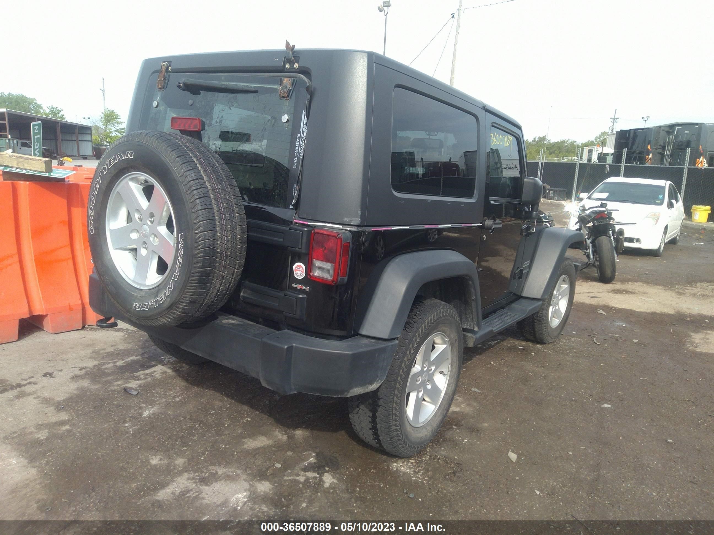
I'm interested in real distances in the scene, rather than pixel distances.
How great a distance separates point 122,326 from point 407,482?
3.29 meters

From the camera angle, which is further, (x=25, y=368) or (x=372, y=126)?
(x=25, y=368)

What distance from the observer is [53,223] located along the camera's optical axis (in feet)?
14.5

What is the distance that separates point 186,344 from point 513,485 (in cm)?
190

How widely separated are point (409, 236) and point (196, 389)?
1924 millimetres

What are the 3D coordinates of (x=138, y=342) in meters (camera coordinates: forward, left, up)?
(4.43, 1.86, -0.64)

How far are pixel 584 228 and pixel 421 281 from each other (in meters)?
6.22

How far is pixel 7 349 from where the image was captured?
411cm

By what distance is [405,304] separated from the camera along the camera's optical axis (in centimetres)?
256

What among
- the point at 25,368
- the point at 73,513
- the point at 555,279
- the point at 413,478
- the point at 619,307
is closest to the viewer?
the point at 73,513

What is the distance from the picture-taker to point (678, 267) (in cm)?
972

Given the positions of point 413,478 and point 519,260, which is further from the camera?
point 519,260

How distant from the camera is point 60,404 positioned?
331cm

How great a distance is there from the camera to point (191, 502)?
96.1 inches

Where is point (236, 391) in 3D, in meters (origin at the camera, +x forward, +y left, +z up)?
(3.62, 0.84, -0.87)

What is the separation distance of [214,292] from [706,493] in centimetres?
278

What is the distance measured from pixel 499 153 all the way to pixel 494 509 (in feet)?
8.27

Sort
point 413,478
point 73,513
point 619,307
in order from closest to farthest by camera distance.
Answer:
1. point 73,513
2. point 413,478
3. point 619,307

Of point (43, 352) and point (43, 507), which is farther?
point (43, 352)

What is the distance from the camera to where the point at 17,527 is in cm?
222

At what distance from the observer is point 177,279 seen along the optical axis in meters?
2.36

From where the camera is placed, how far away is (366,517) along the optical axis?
7.98 ft

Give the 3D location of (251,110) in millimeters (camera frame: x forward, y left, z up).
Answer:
(2705, 551, 823)
